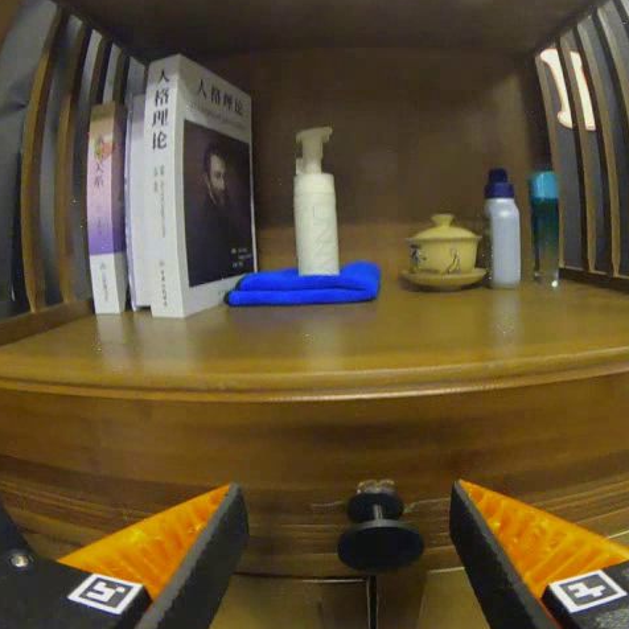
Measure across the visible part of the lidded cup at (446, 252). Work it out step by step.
Physical size ≈ 7.0 cm
Edge pixels: (408, 252), (479, 252)
Size in pixels = 479 - 408 = 71 px
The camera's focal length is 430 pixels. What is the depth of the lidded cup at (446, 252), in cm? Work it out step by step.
Distance from the camera = focal length × physical size / size in pixels = 430 × 7.0 / 71 = 42.4 cm
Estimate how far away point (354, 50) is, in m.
0.47
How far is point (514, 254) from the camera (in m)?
0.41
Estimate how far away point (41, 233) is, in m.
0.30
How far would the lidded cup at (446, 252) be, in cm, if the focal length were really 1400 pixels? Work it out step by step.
Distance from the camera = focal length × physical size / size in pixels = 1400 × 7.0 / 71 = 138.0 cm
